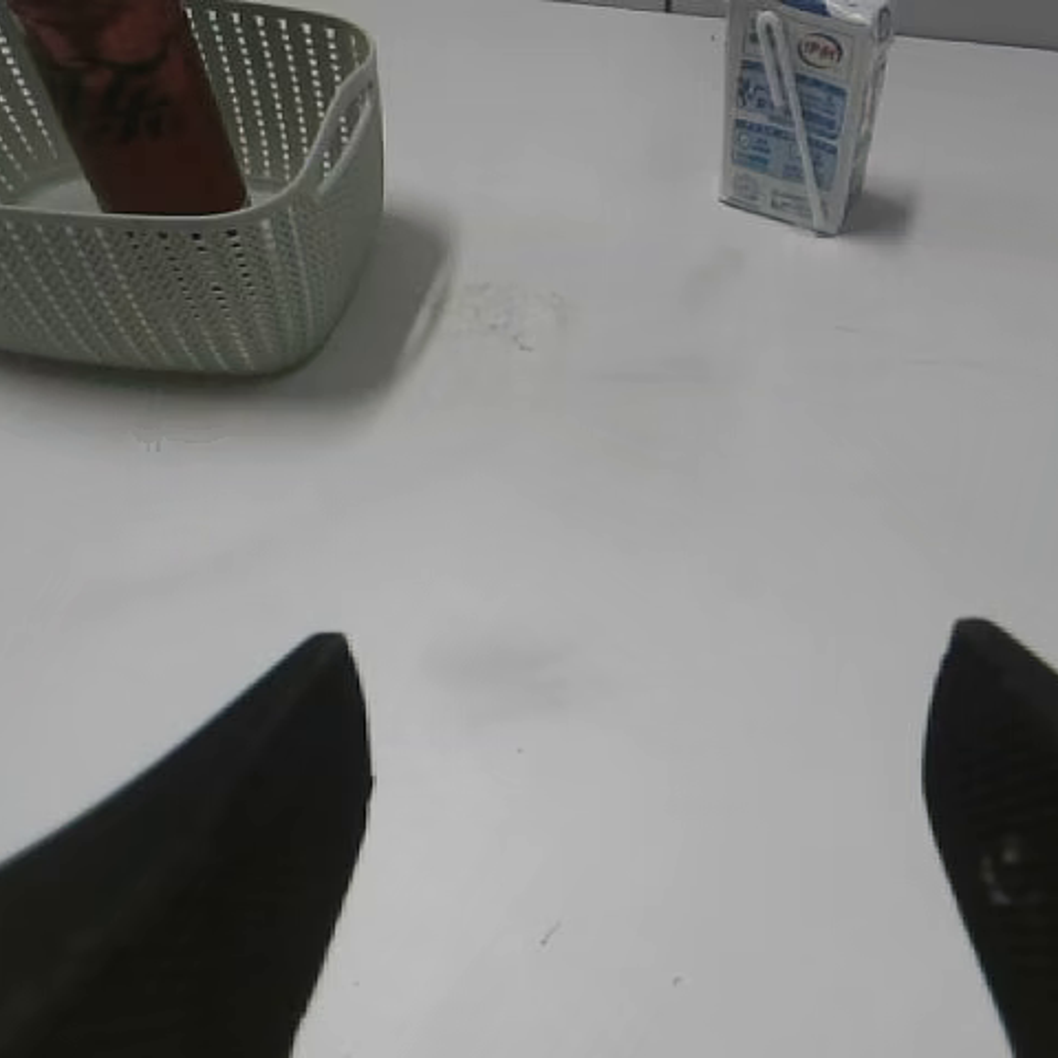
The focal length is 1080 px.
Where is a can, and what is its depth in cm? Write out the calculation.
Position in the image: (144, 109)
Edge pixels: (62, 127), (205, 75)
Span in the image = √((205 − 62)² + (127 − 75)²) = 152 px
Real span ≈ 5.3 cm
Distance from the camera = focal length × real span ÷ span in the image = 1080 × 5.3 ÷ 152 = 37.7 cm
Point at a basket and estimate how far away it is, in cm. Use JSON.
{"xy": [197, 274], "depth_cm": 35.8}
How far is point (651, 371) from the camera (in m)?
0.447
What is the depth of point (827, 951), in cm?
29.8
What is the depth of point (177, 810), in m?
0.083
